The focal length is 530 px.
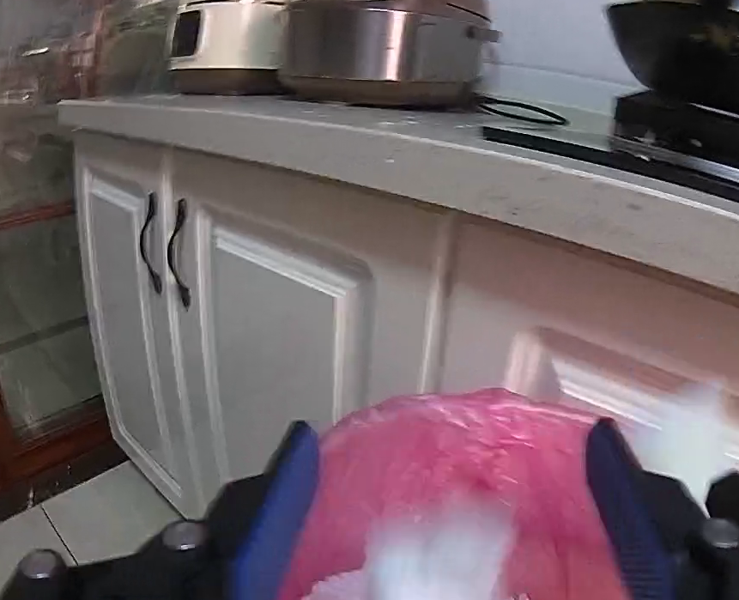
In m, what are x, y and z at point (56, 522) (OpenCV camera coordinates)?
(-0.686, 0.460, 0.914)

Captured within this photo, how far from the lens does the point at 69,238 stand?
1.012 metres

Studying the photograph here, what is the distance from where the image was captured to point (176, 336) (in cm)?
66.0

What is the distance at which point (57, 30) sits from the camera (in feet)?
2.687

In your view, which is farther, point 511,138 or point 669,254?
point 511,138

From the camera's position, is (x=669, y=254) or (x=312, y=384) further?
(x=312, y=384)

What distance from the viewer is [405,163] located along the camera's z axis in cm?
33.0

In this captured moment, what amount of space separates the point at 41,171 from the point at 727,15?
1129mm

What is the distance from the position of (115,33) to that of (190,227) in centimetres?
69.2

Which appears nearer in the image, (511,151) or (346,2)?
(511,151)

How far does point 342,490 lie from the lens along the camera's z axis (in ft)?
0.827

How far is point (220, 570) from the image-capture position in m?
0.082

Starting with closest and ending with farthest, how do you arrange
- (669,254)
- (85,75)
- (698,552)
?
(698,552) < (669,254) < (85,75)

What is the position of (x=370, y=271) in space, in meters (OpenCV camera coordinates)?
(0.001, -0.022, 0.415)

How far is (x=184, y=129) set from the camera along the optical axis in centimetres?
49.6

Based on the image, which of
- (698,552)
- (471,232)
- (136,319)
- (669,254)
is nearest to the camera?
(698,552)

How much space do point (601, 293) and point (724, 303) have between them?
0.075 meters

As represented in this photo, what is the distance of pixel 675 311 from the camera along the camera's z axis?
26.1cm

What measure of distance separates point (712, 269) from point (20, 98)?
111.2 centimetres

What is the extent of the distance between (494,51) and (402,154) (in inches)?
26.18

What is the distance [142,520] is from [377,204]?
0.921m

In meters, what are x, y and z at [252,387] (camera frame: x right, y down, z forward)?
(-0.130, 0.095, 0.571)

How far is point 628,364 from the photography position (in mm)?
295
